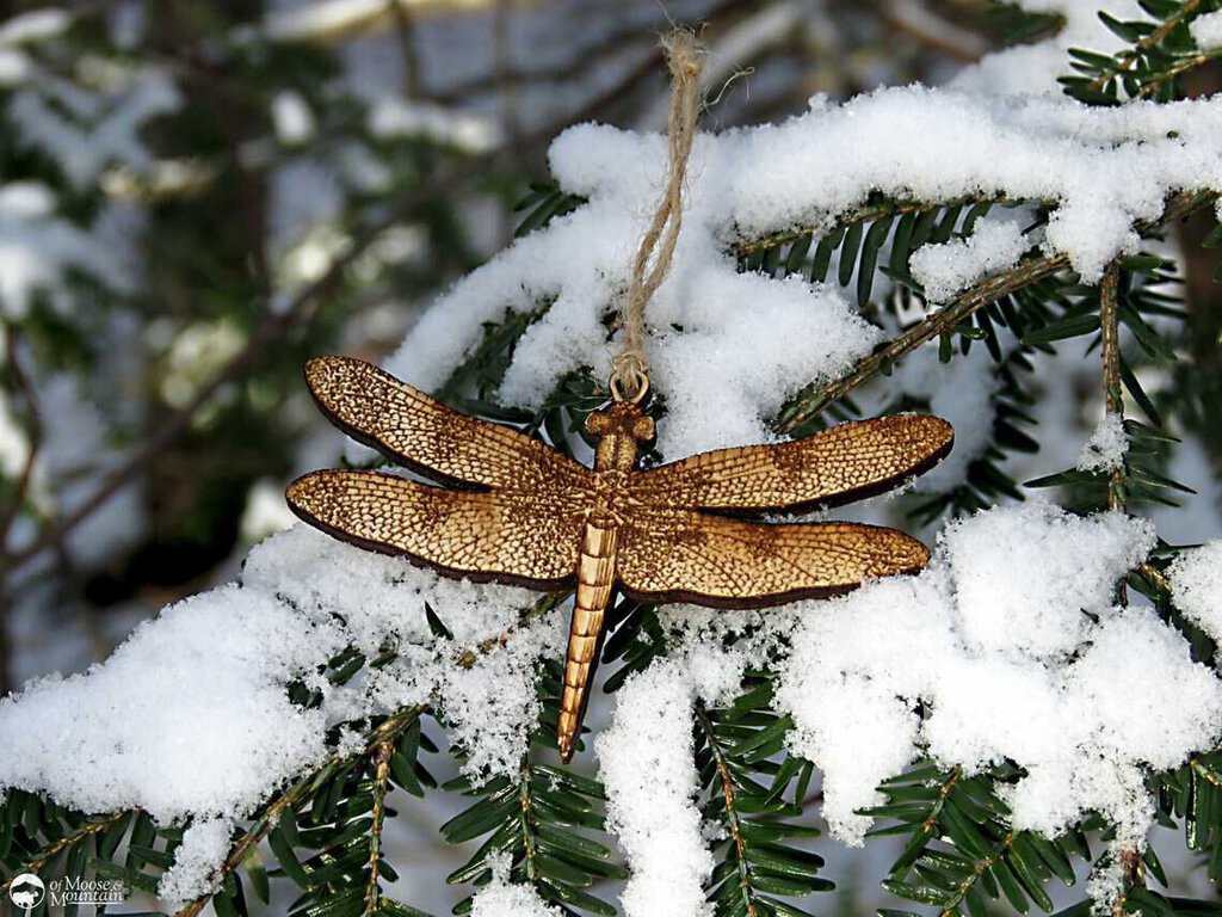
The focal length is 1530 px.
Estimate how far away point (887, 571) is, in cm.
22.5
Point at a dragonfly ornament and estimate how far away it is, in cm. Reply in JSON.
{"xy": [610, 509], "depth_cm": 23.6}
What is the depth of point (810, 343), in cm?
25.3
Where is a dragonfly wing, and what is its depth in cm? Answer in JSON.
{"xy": [801, 468], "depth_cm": 23.4}
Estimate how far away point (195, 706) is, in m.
0.231
